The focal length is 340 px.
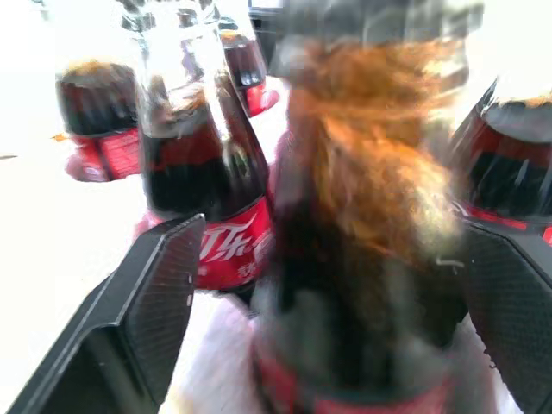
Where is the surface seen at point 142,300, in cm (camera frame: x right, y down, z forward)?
(-2.4, 1.7, 6.3)

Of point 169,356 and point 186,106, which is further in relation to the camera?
point 186,106

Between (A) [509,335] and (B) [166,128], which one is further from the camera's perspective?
(B) [166,128]

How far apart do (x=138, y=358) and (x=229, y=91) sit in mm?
92

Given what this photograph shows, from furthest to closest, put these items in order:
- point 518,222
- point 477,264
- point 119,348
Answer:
point 518,222
point 477,264
point 119,348

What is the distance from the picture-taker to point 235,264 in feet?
0.440

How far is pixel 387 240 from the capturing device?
7.6 centimetres

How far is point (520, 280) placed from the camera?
0.221 ft

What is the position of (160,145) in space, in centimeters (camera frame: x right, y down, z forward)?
(-4.0, -2.2, 12.1)

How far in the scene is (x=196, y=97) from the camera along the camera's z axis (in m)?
0.116

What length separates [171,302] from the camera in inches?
2.93

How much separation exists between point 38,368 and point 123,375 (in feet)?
0.044

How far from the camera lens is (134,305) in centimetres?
6.1

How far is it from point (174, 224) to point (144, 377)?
0.116ft

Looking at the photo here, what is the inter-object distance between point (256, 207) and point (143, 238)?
2.35 inches

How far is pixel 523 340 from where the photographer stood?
0.068 m

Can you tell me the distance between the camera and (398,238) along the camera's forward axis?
7.6 cm

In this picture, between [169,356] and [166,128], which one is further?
[166,128]

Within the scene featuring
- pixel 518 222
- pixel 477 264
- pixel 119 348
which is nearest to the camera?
pixel 119 348

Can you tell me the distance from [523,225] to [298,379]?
91 mm

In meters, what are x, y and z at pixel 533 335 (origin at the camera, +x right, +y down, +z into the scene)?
(0.051, 0.025, 0.065)

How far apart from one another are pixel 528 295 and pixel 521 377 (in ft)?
0.056

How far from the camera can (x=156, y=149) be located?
123 millimetres
